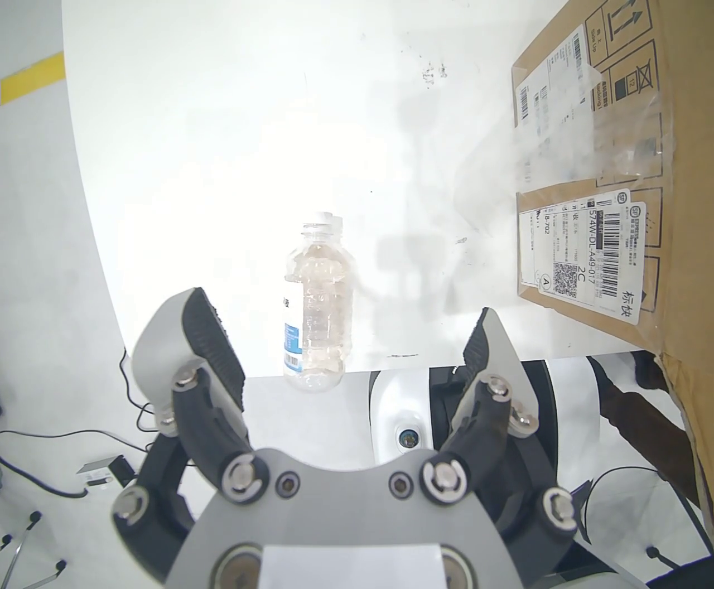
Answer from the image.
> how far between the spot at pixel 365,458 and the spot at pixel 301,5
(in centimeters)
127.9 centimeters
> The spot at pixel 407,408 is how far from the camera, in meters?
0.628 meters
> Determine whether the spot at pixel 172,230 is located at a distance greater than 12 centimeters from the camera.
yes
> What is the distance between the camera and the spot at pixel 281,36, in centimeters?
25.8 centimeters
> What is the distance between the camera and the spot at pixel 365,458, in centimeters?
108.5 centimeters
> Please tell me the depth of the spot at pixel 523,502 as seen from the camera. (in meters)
0.066 meters
